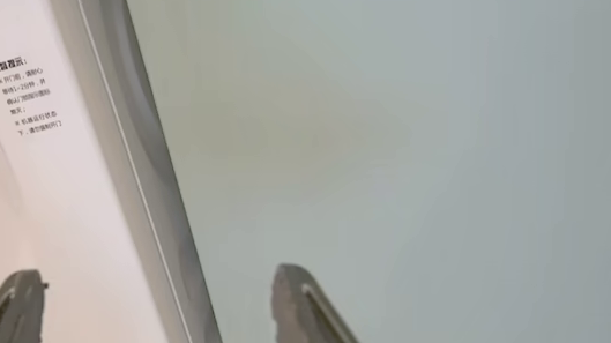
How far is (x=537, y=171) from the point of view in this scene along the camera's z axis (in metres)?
0.388

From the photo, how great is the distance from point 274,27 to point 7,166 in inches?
7.69

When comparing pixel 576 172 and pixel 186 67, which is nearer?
pixel 186 67

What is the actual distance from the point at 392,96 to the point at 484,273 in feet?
0.481

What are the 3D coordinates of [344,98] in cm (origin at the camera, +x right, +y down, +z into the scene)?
(2.1, -4.2, 34.8)

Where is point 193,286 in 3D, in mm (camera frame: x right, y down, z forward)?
(-80, 85, 406)

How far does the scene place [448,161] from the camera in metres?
0.376

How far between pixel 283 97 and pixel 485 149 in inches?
4.96

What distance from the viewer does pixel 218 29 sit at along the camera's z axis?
318 mm

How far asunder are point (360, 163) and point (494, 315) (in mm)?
158

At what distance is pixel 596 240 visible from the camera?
1.371ft

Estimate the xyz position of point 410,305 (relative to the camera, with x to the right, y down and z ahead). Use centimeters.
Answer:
(7.1, 9.5, 42.3)

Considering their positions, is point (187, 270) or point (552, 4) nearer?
point (552, 4)

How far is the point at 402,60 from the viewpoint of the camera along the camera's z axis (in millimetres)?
343

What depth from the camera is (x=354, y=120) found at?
13.97 inches

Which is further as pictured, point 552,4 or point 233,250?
point 233,250

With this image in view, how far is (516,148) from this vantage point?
1.243 feet

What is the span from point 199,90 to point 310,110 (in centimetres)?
6.6

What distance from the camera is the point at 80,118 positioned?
32.1 cm

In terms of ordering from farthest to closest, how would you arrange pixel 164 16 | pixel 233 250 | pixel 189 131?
1. pixel 233 250
2. pixel 189 131
3. pixel 164 16

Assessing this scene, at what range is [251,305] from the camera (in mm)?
407

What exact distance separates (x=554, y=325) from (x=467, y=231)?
108 mm

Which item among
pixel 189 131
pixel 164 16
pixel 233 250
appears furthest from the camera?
pixel 233 250
